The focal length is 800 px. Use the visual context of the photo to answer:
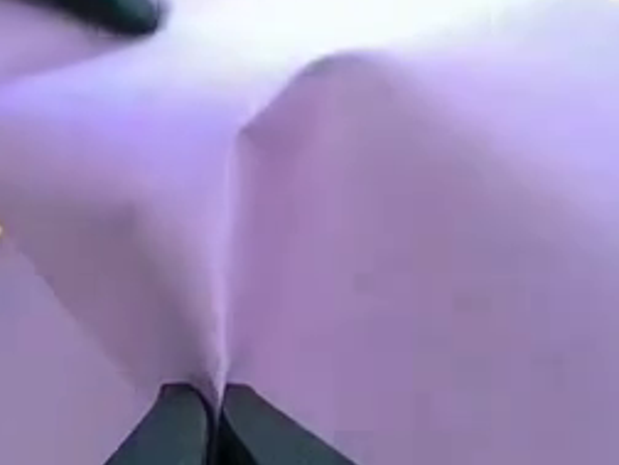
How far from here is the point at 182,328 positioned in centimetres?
11.4

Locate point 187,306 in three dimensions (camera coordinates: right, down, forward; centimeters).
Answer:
(-1.8, 1.1, 11.4)

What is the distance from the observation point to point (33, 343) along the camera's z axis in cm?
45.8

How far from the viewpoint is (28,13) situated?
145 millimetres

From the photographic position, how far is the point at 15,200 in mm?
126

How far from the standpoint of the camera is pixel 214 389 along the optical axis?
10.3cm

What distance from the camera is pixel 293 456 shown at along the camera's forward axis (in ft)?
0.27

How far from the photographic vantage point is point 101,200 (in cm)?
12.2

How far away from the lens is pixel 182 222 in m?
0.12

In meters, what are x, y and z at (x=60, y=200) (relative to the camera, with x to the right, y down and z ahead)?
(-0.040, -0.005, 0.124)

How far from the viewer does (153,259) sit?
0.12 metres
